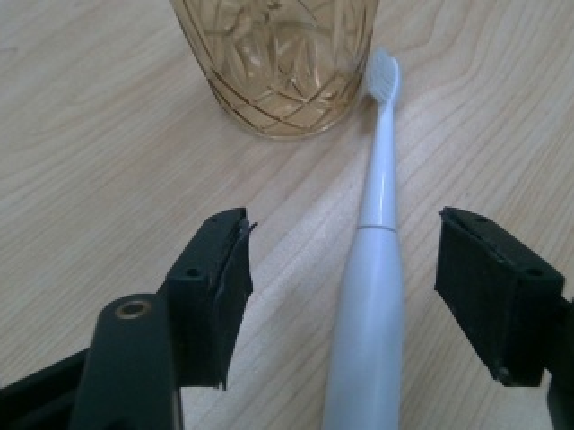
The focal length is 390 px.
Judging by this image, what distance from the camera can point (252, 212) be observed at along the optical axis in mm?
168

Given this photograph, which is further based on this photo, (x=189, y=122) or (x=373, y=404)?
(x=189, y=122)

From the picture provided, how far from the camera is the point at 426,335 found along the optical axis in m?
0.146

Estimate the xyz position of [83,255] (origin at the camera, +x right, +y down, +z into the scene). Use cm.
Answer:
(-8.6, 1.7, 16.7)

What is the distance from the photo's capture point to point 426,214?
0.528 ft

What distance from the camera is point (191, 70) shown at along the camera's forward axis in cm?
19.3

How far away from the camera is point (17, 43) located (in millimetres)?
206

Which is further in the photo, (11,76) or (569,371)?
(11,76)

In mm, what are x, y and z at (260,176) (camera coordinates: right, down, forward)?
(-11, -17, 172)

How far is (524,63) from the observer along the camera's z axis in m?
0.180

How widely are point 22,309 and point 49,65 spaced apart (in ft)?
0.397

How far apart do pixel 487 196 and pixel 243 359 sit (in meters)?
0.120

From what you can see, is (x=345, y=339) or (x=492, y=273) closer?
(x=492, y=273)

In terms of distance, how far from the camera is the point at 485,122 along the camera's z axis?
172 millimetres

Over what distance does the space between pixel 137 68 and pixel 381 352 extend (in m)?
0.172

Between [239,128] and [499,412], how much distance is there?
0.510 feet

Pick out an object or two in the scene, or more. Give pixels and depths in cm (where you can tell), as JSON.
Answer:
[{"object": "white toothbrush", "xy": [375, 206], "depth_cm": 14.7}, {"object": "amber patterned glass mug", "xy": [277, 61]}]

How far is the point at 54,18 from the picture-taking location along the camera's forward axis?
0.210 meters
